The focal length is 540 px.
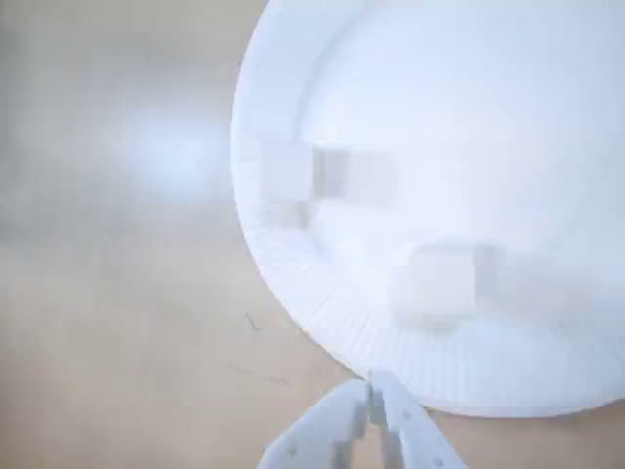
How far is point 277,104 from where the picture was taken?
0.207m

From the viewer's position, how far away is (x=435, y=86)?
0.593 ft

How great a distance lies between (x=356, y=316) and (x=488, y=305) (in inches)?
2.03

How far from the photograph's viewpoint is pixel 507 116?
173 millimetres

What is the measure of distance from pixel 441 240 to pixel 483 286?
22 mm

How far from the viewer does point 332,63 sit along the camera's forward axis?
197mm

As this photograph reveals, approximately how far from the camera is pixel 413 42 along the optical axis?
0.594ft

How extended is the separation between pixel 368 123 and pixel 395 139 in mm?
12

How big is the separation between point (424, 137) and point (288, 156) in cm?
5.2

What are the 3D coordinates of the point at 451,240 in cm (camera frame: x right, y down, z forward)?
(3.5, 0.3, 18.7)

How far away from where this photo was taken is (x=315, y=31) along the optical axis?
0.641ft

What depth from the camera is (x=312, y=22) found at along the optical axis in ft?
0.639

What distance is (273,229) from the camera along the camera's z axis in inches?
8.47

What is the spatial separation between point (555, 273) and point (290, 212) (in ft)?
0.344

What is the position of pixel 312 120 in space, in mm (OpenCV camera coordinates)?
(-15, -43, 205)

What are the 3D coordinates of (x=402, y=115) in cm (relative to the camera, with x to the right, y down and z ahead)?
(1.8, -4.1, 18.7)

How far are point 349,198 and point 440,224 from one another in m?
0.036

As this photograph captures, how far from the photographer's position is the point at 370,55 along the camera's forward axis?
0.189 metres
